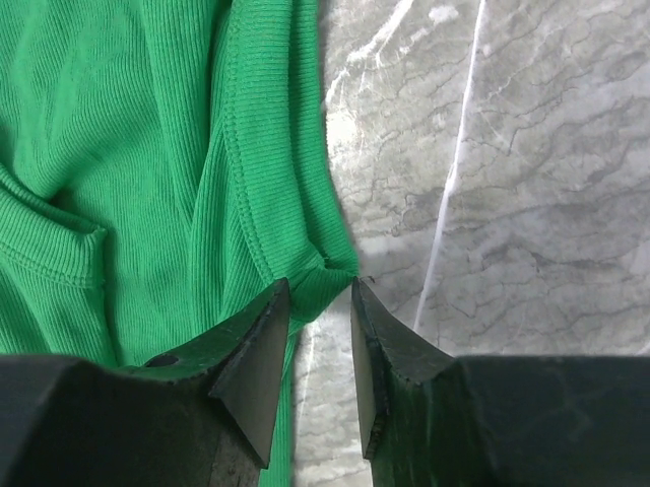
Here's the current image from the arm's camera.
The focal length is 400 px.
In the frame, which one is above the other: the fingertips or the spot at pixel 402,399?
The fingertips.
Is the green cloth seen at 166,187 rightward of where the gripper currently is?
No.
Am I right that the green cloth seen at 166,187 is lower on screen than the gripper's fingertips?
No.
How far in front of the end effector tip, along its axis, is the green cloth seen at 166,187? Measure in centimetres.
Approx. 4.1 centimetres.
